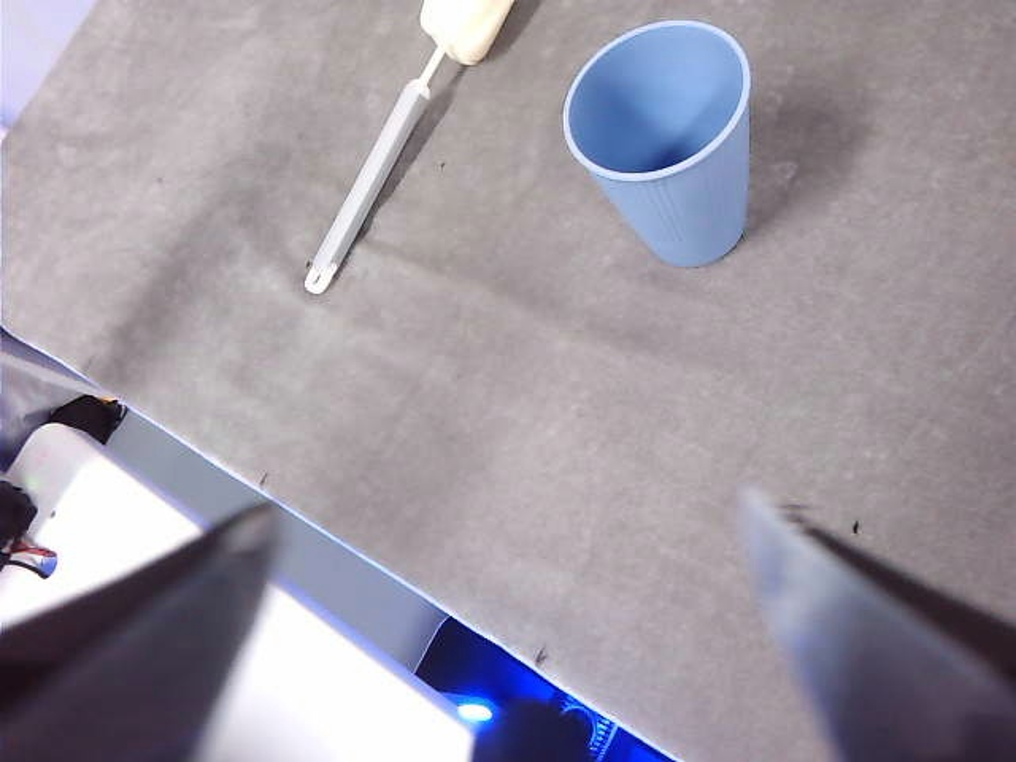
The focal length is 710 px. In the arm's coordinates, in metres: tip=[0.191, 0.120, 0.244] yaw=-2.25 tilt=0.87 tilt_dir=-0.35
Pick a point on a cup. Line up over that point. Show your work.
Cup: pixel (658, 103)
Spot straight below the gripper: (694, 638)
Error right in the picture ≈ 0.016 m (as if seen from straight overhead; perspective puts the point's pixel left of the landing spot)
Error up in the picture ≈ 0.252 m
Picture right, in the arm's axes = (cos(yaw), sin(yaw)) = (cos(-2.25), sin(-2.25)) = (-0.628, -0.778)
Picture up, in the arm's axes = (-sin(yaw), cos(yaw)) = (0.778, -0.628)
Move = error right * picture right + error up * picture up = 0.016 * (-0.628, -0.778) + 0.252 * (0.778, -0.628) = (0.186, -0.171) m
New position = tip + move = (0.191, 0.120) + (0.186, -0.171) = (0.377, -0.051) m
Length of the move = sqrt(0.186^2 + (-0.171)^2) = 0.253 m
Already lined up (within 0.02 m)? 0.253 >= 0.02, so no
